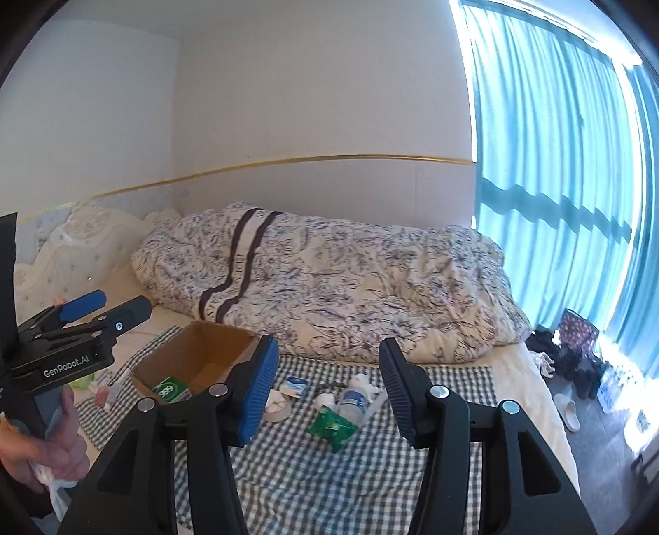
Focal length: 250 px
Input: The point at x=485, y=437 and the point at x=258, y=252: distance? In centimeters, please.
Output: 101.3 cm
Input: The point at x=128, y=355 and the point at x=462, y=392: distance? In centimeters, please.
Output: 103.4 cm
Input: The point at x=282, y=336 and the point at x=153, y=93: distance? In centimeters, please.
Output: 204.5 cm
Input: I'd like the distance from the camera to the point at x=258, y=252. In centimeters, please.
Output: 100.6 cm
